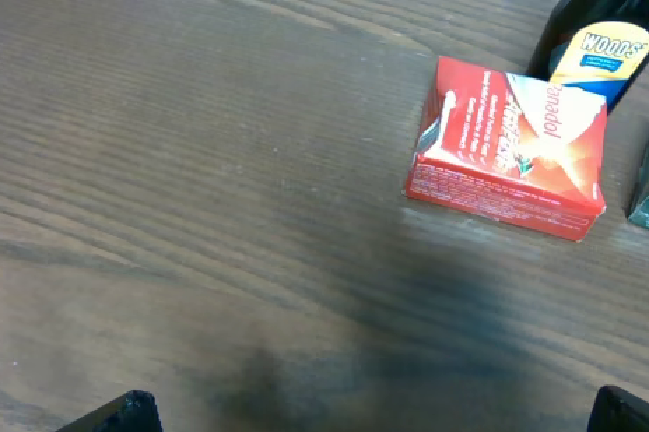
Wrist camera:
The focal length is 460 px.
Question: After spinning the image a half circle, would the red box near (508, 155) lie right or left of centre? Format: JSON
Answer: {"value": "left"}

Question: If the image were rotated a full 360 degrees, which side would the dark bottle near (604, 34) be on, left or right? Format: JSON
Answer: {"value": "right"}

